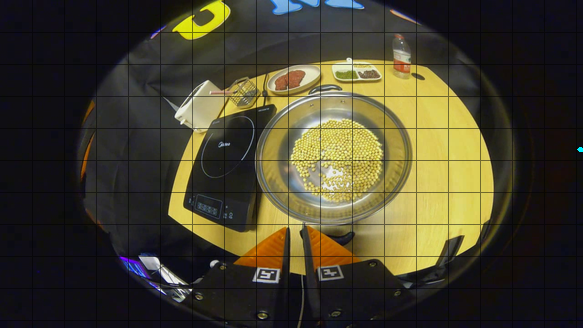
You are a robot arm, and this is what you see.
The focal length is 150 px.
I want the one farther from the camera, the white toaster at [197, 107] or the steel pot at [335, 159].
The white toaster.
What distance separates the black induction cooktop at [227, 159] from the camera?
0.325 m.
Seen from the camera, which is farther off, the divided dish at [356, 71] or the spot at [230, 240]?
The divided dish at [356, 71].
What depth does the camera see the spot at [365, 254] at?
0.192 m.
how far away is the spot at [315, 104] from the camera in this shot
0.282 m.
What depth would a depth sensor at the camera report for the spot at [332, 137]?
0.289 m.
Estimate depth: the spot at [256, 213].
0.300 m.
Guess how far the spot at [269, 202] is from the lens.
0.298 m.
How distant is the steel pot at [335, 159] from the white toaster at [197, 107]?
0.521 m.
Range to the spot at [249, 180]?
0.278 m.
